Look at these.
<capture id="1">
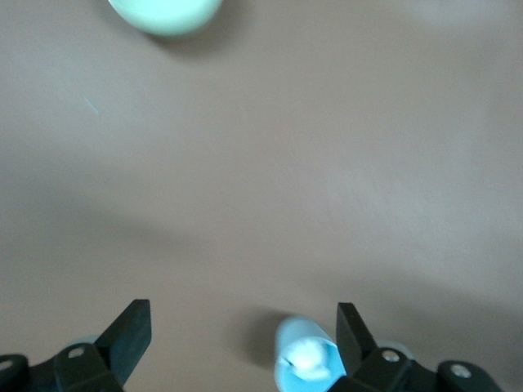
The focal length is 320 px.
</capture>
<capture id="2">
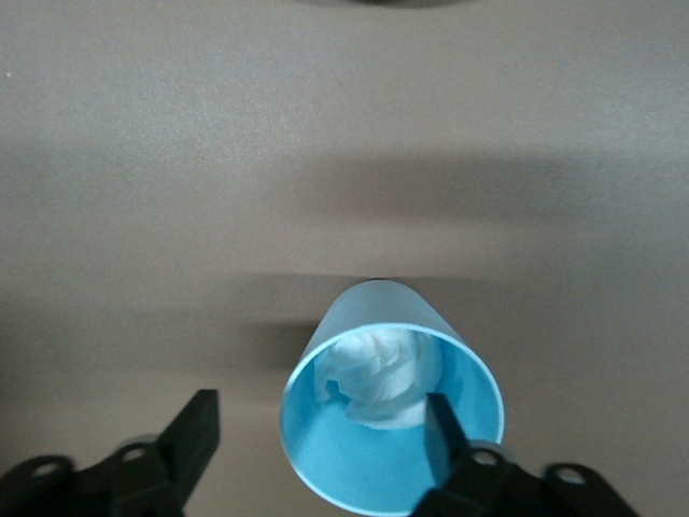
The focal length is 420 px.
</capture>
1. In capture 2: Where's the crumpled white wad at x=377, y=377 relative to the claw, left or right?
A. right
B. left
A
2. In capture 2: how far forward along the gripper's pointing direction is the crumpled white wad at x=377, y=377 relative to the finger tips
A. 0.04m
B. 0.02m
A
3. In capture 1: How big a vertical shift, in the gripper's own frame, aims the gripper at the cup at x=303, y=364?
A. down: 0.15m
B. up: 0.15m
A
